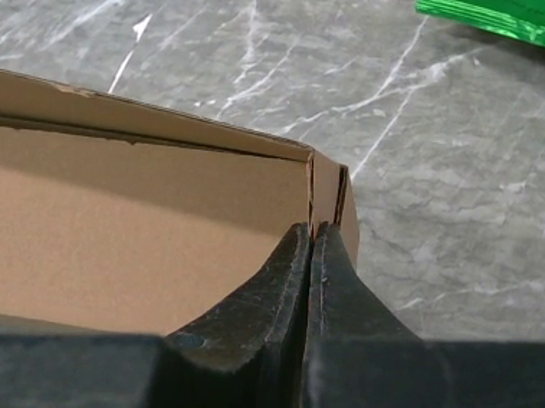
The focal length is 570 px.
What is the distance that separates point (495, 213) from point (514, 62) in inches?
4.78

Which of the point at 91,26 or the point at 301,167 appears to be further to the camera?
the point at 91,26

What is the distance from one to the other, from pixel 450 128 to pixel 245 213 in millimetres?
248

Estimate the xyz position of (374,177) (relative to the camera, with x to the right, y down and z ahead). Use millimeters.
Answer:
(69, -18, 376)

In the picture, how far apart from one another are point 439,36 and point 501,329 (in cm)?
21.8

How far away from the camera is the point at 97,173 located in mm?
190

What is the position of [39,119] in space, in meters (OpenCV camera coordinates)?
(-0.075, -0.028, 0.191)

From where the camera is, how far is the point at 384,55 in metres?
0.411

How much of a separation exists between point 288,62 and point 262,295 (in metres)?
0.346

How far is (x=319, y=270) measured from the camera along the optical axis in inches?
4.25

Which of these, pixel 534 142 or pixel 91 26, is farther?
pixel 91 26

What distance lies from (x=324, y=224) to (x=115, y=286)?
0.075 metres

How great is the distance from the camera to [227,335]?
0.080 metres

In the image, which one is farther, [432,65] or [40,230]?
[432,65]

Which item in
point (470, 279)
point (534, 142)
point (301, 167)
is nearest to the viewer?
point (301, 167)

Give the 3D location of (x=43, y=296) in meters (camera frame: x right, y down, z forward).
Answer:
(-0.070, 0.028, 0.184)

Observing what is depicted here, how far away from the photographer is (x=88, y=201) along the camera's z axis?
0.188 meters

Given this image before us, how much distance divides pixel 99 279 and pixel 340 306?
0.112 metres

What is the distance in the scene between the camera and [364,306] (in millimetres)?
90

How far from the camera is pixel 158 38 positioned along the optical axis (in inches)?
17.56

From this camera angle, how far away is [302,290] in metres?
0.102

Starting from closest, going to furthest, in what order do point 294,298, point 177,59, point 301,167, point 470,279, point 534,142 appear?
point 294,298, point 301,167, point 470,279, point 534,142, point 177,59

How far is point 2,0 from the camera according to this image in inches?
19.06
